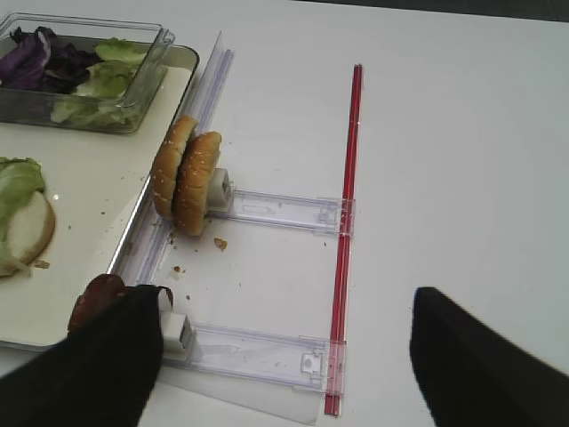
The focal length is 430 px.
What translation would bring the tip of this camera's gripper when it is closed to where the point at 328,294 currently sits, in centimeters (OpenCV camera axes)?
(3.4, 4.5, 23.9)

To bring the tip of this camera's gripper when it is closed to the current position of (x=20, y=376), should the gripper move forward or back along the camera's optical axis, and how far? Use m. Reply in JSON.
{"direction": "back", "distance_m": 0.045}

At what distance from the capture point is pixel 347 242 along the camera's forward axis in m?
0.389

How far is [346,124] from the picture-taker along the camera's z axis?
0.478 m

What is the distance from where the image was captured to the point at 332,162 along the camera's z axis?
445mm

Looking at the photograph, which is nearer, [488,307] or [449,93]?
[488,307]

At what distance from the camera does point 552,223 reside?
401 mm

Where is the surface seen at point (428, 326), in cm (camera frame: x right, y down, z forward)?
(3.4, 3.0, 10.5)

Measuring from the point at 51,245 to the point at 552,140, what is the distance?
1.658 feet

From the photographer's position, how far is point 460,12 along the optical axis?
612 mm

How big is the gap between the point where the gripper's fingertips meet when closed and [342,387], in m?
0.226

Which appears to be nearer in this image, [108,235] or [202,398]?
[202,398]

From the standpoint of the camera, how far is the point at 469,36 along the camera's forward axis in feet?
1.895

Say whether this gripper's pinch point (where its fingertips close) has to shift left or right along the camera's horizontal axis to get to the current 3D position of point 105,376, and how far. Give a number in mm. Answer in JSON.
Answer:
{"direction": "left", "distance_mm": 36}

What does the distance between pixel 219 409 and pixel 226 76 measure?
36.7 centimetres

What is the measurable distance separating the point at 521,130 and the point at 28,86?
531 millimetres

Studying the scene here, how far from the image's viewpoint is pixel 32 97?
17.24 inches

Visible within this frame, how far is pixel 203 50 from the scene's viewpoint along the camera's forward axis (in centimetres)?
55.4

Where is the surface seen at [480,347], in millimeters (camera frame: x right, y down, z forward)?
(38, 29, 85)

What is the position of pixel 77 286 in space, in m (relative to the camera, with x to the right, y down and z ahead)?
(-0.172, 0.071, 0.360)

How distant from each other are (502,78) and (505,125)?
0.273 ft

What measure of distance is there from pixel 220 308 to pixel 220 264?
40 millimetres

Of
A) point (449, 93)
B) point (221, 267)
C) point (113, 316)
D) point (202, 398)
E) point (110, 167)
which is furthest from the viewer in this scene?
point (449, 93)

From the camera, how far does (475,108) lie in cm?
49.4

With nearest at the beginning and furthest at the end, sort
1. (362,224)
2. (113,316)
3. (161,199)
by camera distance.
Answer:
1. (113,316)
2. (161,199)
3. (362,224)

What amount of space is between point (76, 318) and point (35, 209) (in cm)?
16.1

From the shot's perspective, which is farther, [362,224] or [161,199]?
[362,224]
